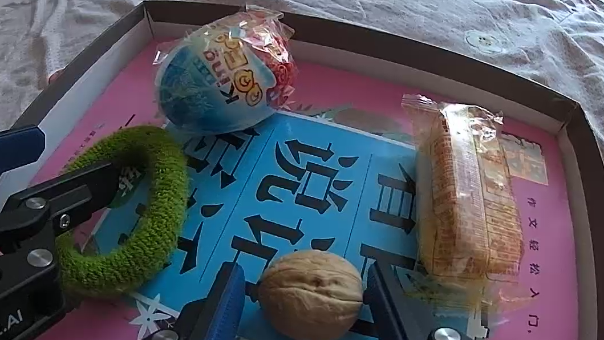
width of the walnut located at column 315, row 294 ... 0.034 m
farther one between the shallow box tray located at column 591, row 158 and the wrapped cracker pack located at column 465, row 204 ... the shallow box tray
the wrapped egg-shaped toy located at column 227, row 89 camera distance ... 0.142 m
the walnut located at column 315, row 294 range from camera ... 0.102 m
